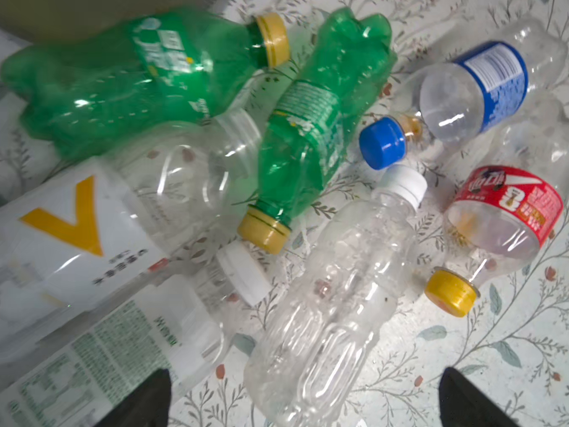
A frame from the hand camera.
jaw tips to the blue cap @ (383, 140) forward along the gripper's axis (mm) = 125
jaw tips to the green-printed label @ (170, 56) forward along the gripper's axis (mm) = 117
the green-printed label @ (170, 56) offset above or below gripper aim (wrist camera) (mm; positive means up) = 95
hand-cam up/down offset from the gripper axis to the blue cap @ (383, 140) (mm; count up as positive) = 50
